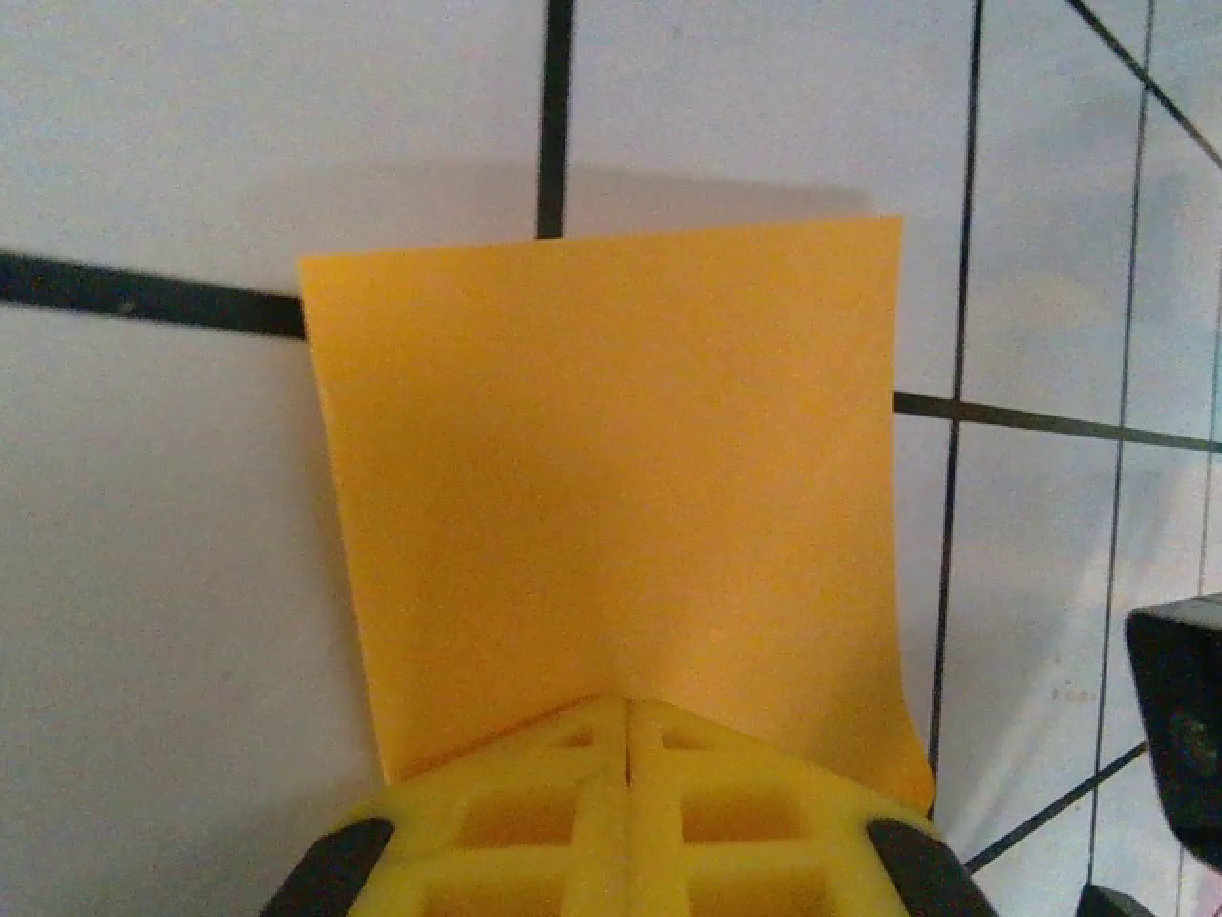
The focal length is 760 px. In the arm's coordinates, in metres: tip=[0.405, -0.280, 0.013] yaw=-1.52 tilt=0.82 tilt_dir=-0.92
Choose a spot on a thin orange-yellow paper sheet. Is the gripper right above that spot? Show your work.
Thin orange-yellow paper sheet: pixel (613, 447)
Where the gripper would land: (604, 731)
Error right in the image ≈ -0.001 m
Error up in the image ≈ 0.036 m
Image right, in the arm's axes = (cos(yaw), sin(yaw)) = (cos(-1.52), sin(-1.52)) = (0.051, -0.999)
Image up, in the arm's axes = (-sin(yaw), cos(yaw)) = (0.999, 0.051)
Move = error right × image right + error up × image up = -0.001 × (0.051, -0.999) + 0.036 × (0.999, 0.051) = (0.036, 0.003) m
Goal = tip + move = (0.405, -0.280) + (0.036, 0.003) = (0.441, -0.277) m
Distance to move = √(0.036² + 0.003²) = 0.036 m
Lined up (within 0.02 m)? 0.036 ≥ 0.02, so no
